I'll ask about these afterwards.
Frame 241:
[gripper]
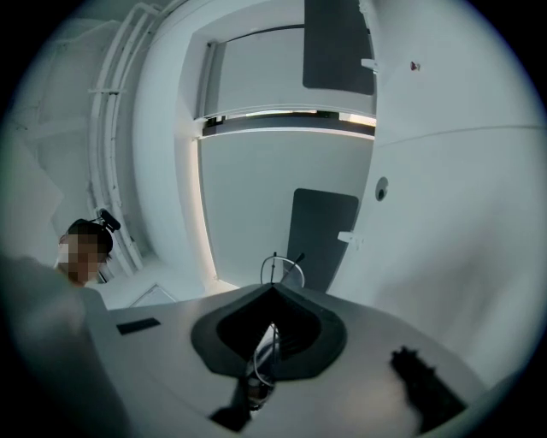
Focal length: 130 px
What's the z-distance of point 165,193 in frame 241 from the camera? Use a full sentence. The distance from the camera to point 165,193 in frame 241 is 75.9 cm.
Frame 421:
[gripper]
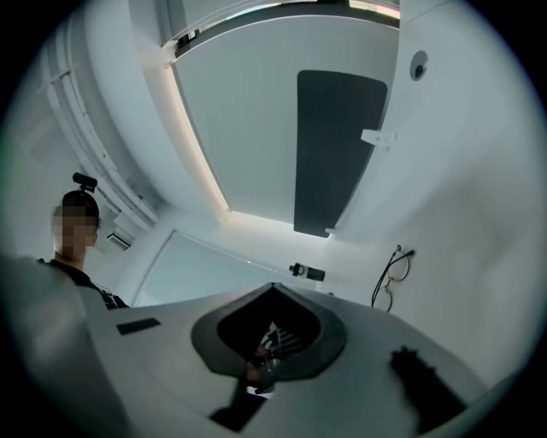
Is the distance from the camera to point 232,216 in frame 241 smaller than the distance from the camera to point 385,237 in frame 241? nope
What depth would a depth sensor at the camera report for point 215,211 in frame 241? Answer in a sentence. The distance between the camera and point 215,211 in frame 241 comes out to 84.7 cm.
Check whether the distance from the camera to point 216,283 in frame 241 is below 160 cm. yep
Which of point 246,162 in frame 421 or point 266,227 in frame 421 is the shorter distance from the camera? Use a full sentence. Of point 246,162 in frame 421 and point 266,227 in frame 421, the camera is closer to point 246,162 in frame 421.
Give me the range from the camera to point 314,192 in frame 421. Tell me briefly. The depth at point 314,192 in frame 421 is 53.3 cm.
